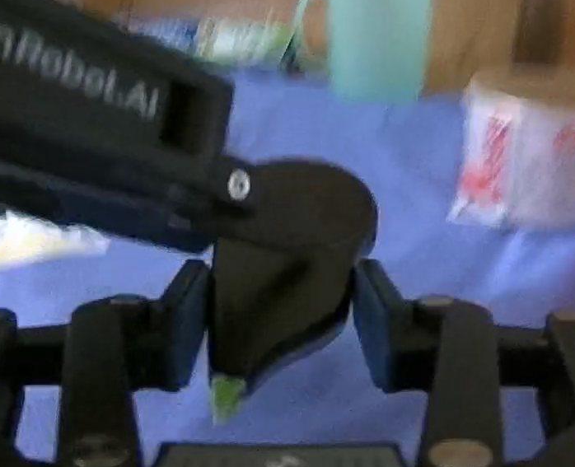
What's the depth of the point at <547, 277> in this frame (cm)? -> 22.2 centimeters
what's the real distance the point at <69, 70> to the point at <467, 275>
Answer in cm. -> 18.6 centimeters
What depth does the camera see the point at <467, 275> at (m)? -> 0.231 meters
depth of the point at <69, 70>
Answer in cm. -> 7.9 centimeters
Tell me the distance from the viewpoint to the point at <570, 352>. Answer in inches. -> 3.2 inches
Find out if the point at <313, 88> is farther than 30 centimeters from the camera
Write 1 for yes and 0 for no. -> 1
